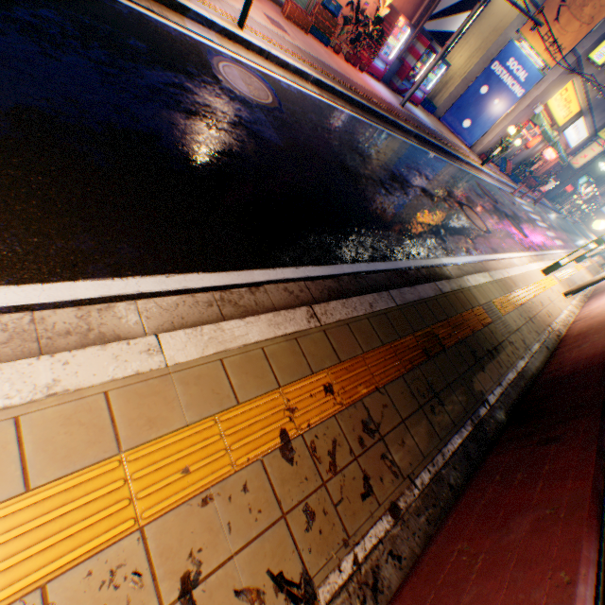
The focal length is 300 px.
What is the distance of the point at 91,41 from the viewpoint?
3.60 metres

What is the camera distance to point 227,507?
1607mm

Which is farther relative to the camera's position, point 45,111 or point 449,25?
point 449,25

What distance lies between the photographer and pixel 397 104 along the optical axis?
1288cm

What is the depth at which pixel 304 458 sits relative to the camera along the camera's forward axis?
6.54ft

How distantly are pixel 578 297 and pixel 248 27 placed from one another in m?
13.7

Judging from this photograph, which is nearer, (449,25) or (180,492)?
(180,492)

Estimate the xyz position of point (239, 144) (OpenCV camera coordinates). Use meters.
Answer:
(-0.87, -2.19, 4.19)

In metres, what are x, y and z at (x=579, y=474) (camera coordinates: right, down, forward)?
(1.80, 1.11, 1.96)

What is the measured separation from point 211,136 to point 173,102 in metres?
0.62

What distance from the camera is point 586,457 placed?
2.10 m

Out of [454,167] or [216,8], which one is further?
[454,167]

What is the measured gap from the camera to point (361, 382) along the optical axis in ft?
8.70

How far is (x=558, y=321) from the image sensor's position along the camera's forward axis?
7.63 m

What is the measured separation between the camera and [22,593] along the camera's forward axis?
111 cm

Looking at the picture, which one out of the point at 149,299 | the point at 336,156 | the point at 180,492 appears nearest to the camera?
the point at 180,492

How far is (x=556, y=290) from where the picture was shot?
31.8 ft

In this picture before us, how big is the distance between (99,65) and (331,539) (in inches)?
199

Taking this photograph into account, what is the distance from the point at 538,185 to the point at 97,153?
37.7m

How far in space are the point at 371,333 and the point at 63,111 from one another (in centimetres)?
358

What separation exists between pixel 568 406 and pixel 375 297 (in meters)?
2.20

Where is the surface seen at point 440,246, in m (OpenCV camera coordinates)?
(2.95, -1.21, 6.49)

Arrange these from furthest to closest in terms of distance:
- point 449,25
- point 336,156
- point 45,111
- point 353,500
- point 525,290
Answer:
point 449,25, point 525,290, point 336,156, point 45,111, point 353,500
